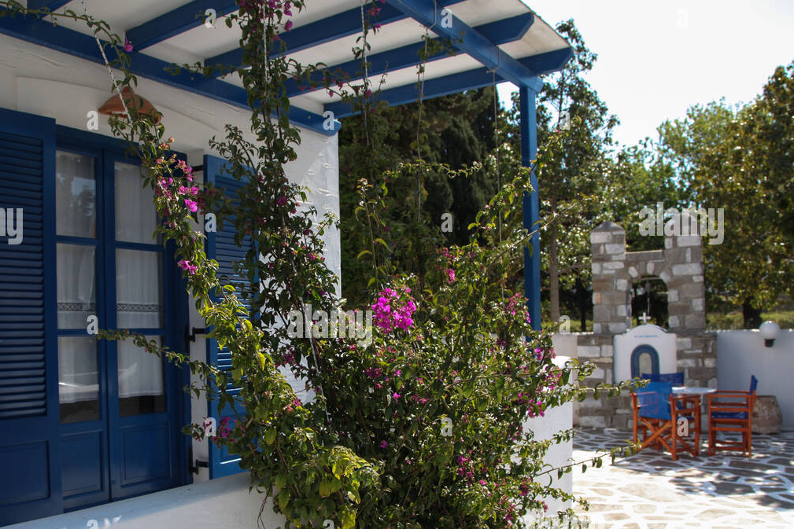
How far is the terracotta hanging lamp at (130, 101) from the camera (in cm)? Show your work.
Edges: (98, 108), (162, 116)
Actual size ≈ 35.2 cm
Size in pixels = √((162 - 98)² + (116 - 108)²) = 64 px
Focal length ≈ 690 px
Depth = focal length × actual size / size in pixels = 690 × 35.2 / 64 = 379.5 cm
